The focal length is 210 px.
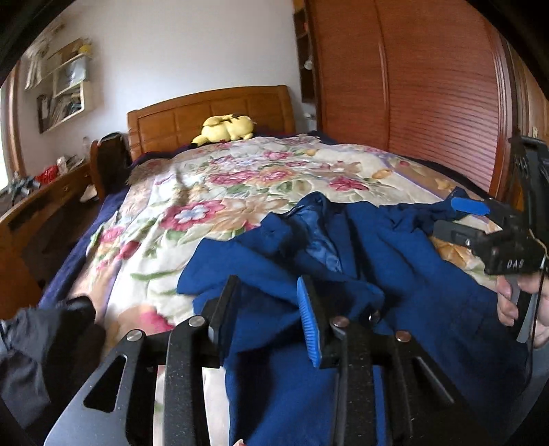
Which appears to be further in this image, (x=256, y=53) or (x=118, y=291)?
(x=256, y=53)

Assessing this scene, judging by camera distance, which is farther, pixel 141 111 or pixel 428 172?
pixel 141 111

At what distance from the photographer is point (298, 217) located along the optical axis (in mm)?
502

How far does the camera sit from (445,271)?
279 millimetres

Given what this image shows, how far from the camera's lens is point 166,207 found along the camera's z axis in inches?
25.45

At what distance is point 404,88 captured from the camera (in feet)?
2.383

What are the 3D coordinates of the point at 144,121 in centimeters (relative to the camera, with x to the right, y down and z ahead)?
(-102.0, -89.0, 134.9)

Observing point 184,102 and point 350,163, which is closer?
point 350,163

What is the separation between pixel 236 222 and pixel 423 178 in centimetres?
67.1

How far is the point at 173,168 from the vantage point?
44.47 inches

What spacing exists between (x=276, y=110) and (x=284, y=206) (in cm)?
147.7

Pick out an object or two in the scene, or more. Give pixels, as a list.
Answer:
- louvred wooden wardrobe (429, 95)

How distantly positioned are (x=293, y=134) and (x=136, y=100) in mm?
1417

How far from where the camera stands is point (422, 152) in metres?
0.789

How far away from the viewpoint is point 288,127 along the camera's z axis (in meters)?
1.757

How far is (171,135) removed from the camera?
1.458 meters

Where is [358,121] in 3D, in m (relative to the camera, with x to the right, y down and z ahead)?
(0.582, -0.703, 1.153)

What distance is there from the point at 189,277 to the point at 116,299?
18.2 cm
